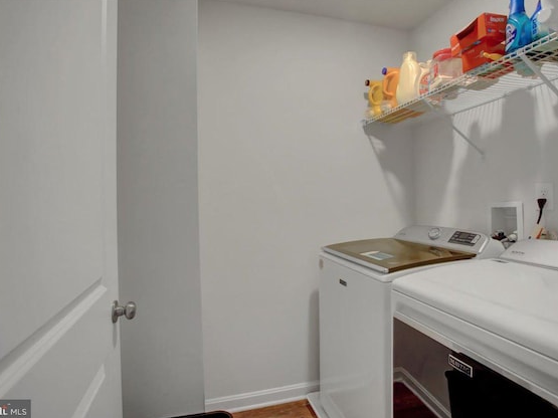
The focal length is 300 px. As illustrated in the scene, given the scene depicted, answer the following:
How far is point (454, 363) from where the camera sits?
818 mm

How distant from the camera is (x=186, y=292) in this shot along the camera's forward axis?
139 cm

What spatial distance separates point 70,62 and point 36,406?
62 centimetres

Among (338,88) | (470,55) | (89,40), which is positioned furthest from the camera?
(338,88)

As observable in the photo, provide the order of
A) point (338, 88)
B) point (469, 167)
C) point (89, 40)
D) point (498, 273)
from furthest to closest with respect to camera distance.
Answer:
point (338, 88)
point (469, 167)
point (498, 273)
point (89, 40)

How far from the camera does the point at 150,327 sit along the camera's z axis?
1.36 m

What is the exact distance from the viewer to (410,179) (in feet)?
7.32

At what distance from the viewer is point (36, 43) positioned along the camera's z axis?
483 millimetres

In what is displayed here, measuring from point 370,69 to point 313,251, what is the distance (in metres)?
1.37

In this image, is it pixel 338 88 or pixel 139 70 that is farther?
pixel 338 88

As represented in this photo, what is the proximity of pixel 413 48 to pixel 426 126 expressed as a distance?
1.95ft

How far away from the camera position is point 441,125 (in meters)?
1.95

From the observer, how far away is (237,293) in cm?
193

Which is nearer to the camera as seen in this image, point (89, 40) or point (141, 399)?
point (89, 40)

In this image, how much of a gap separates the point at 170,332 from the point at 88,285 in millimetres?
775

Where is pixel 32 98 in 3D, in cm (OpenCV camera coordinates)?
(-39, -17, 48)

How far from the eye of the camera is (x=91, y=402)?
2.27ft

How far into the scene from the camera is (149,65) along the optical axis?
1.32 meters

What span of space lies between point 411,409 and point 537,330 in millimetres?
1164

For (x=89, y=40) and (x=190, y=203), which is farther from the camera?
(x=190, y=203)

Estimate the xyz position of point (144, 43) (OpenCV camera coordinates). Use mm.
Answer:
(-587, -722, 1310)

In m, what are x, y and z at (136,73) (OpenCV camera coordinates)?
(-0.62, -0.59, 1.31)

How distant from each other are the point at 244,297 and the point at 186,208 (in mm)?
832
